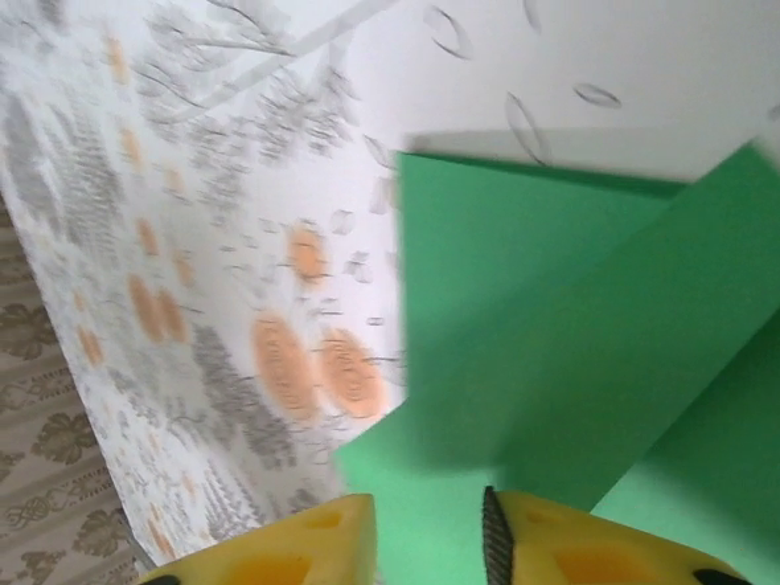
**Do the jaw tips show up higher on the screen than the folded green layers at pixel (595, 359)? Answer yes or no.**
No

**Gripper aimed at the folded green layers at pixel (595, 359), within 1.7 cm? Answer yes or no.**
No

